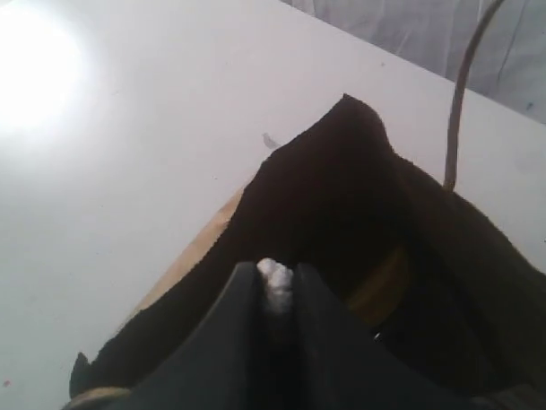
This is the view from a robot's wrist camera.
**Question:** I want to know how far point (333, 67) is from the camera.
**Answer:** About 564mm.

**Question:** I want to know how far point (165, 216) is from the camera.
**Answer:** About 476mm.

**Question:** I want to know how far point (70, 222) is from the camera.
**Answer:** About 489mm.

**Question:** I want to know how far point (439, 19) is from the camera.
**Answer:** About 603mm.

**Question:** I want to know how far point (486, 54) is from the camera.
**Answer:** About 579mm.

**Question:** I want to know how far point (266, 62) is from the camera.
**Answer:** About 592mm.

